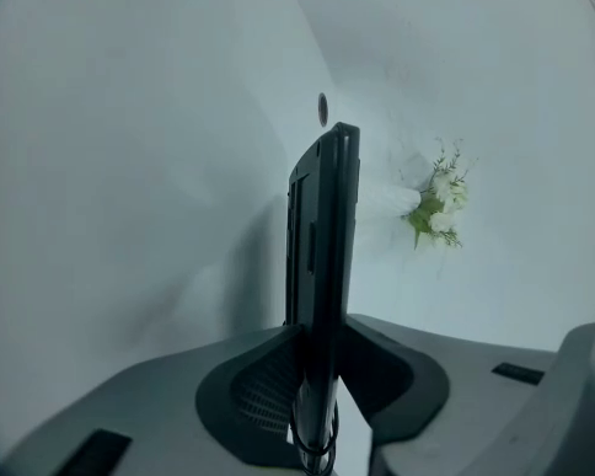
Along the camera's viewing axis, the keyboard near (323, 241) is 79 millimetres out.
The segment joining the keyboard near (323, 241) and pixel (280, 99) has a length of 196 millimetres.
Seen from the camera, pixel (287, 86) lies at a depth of 190 millimetres.
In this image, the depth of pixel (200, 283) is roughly 124 millimetres.
